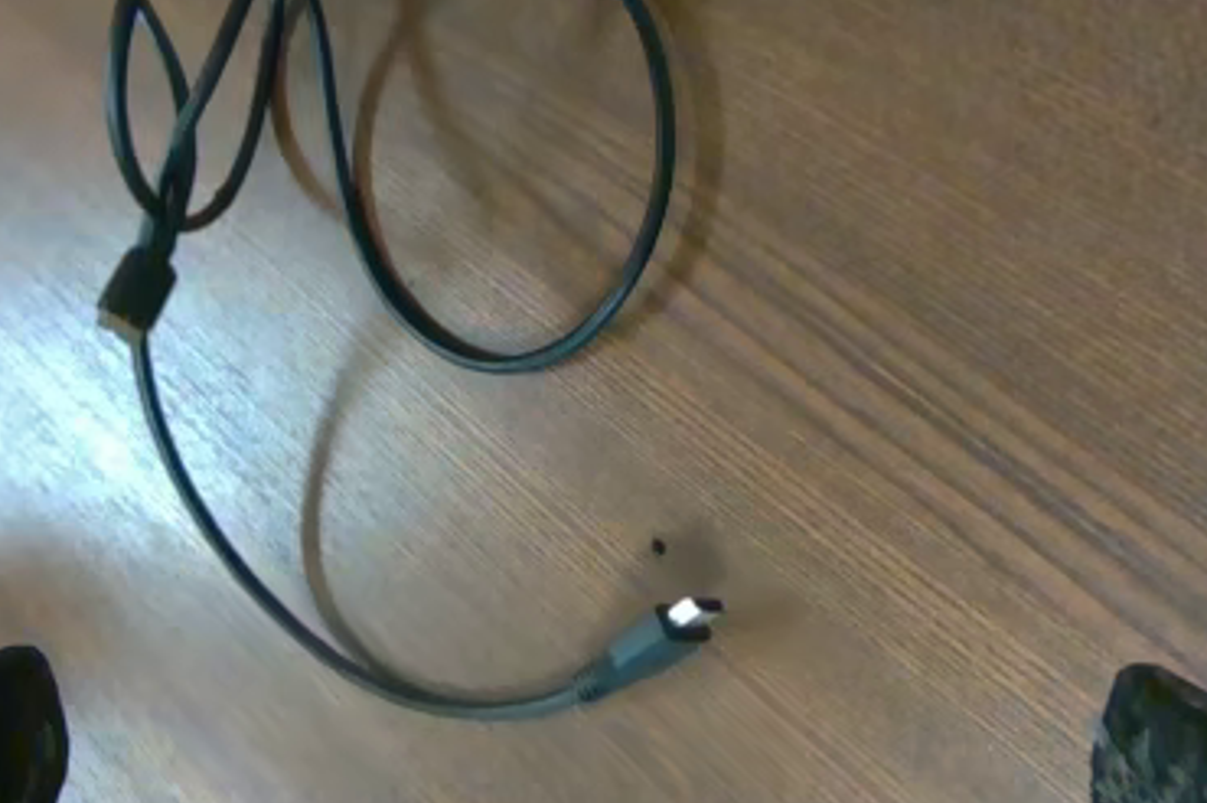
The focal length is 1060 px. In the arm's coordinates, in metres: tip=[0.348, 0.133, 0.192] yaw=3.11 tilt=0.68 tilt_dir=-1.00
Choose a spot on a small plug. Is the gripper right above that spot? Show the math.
Small plug: at (673, 631)
Going straight down, the gripper lands at: (911, 543)
Offset right in the image ≈ -0.065 m
Offset up in the image ≈ -0.026 m
Image right, in the arm's axes = (cos(yaw), sin(yaw)) = (cos(3.11), sin(3.11)) = (-1.000, 0.032)
Image up, in the arm's axes = (-sin(yaw), cos(yaw)) = (-0.032, -1.000)
Move = offset right × image right + offset up × image up = -0.065 × (-1.000, 0.032) + (-0.026) × (-0.032, -1.000) = (0.066, 0.024) m
Goal = tip + move = (0.348, 0.133) + (0.066, 0.024) = (0.414, 0.157) m
Length of the move = √(0.066² + 0.024²) = 0.070 m
Lined up (within 0.02 m)? 0.070 ≥ 0.02, so no
